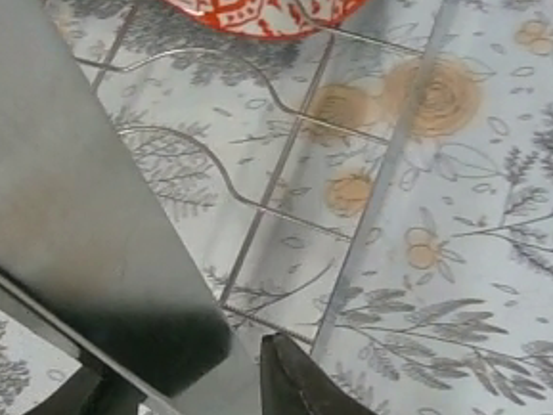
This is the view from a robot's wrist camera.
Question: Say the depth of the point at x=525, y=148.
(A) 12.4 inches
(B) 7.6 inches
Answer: A

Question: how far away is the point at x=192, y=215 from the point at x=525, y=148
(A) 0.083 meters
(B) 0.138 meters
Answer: B

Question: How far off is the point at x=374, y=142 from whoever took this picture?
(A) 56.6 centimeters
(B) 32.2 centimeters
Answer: B

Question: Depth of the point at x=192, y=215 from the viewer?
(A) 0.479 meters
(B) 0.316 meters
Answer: B

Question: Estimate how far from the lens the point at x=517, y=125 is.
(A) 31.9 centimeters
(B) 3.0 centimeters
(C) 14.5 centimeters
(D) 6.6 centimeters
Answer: A

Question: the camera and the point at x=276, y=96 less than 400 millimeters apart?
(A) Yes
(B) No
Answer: A

